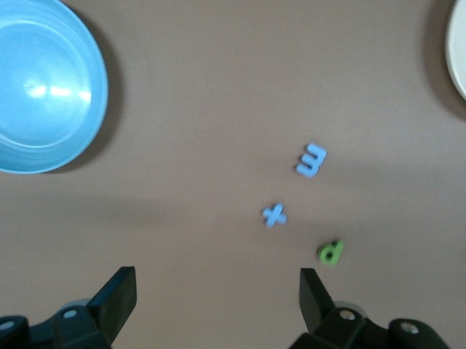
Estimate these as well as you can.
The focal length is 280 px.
> How far must the end effector move forward until its tips are level with the blue plate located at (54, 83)? Roughly is fine. Reply in plain English.
Moving straight along its axis, the tool tip reaches the level of the blue plate after 7 inches.
> Which direction, left or right, aligns the end effector with the blue plate? Reply in plain English.
Relative to the gripper, the blue plate is on the left.
